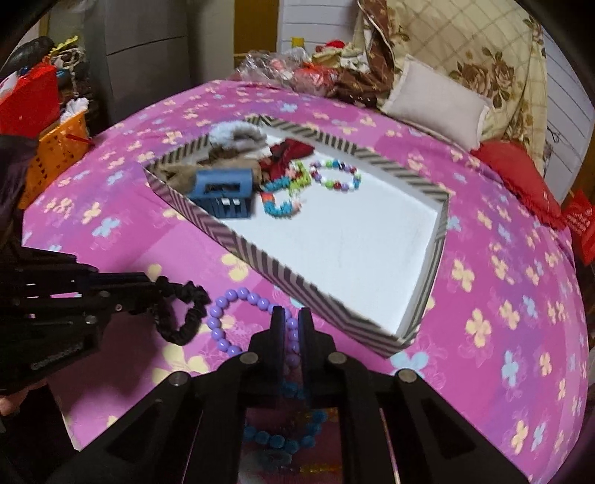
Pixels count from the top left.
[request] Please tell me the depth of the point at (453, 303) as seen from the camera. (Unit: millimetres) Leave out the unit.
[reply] 178
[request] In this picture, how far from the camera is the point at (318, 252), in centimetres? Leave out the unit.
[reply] 20.7
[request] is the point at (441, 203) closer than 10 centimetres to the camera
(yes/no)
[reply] No
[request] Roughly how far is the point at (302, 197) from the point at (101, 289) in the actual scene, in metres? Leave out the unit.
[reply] 0.217
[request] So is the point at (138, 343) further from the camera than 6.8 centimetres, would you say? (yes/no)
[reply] Yes
